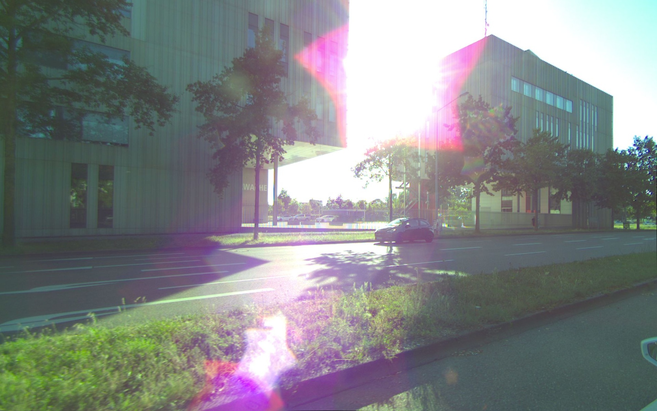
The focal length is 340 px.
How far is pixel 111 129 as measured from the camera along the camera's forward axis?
68.3ft

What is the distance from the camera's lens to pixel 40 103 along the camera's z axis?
1586 centimetres

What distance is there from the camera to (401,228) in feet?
65.2

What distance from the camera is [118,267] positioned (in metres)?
9.05

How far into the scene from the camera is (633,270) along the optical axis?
725 cm

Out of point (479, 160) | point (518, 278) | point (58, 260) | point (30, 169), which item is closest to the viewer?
point (518, 278)

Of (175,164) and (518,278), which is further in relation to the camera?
(175,164)

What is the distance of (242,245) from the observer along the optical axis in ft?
54.3

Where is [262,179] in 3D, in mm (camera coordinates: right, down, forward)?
(-9092, -3620, 44928)

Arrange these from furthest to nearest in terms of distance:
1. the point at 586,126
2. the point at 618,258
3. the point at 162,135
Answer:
1. the point at 586,126
2. the point at 162,135
3. the point at 618,258

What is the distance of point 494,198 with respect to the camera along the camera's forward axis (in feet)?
211

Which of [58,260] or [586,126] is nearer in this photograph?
[58,260]

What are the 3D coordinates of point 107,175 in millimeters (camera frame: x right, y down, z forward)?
(-13650, -1886, 20572)

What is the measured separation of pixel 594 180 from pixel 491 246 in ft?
134

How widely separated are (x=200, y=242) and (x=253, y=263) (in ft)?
23.9

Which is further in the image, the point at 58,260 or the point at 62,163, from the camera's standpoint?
the point at 62,163

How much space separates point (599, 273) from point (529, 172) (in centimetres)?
3266

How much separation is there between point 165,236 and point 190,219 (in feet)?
16.1

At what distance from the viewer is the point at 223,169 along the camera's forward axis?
1879cm

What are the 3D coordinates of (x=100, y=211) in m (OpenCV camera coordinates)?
(-13.95, 0.23, 20.36)

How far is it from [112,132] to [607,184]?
54882mm

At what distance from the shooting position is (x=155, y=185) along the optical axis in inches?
864

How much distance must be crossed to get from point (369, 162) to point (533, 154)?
19547mm
